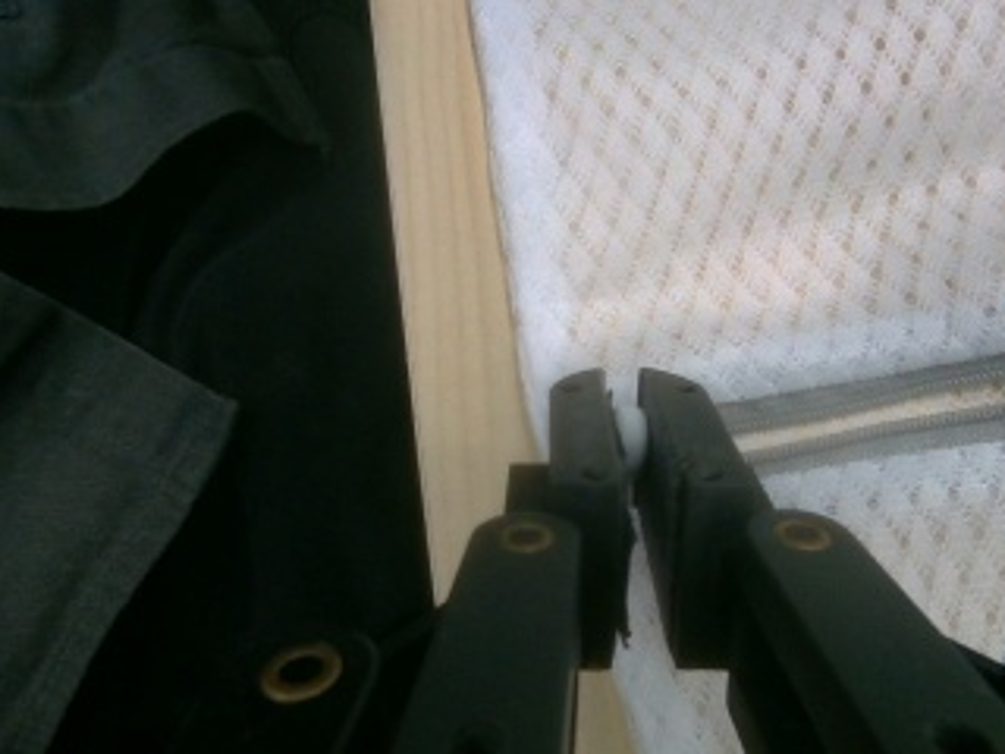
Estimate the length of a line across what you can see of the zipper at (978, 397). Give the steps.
Actual size ~ 1.4 cm
Endpoints: (971, 358), (987, 441)
Size in the image = sqrt((987 - 971)**2 + (441 - 358)**2) = 85 px
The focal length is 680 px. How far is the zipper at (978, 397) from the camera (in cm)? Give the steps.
Depth = focal length * actual size / size in the image = 680 * 1.4 / 85 = 11.2 cm
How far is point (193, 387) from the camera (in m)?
0.172
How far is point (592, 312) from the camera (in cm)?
12.5
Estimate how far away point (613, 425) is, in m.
0.089
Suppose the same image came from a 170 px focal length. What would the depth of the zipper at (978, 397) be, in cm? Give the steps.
Depth = focal length * actual size / size in the image = 170 * 1.4 / 85 = 2.8 cm
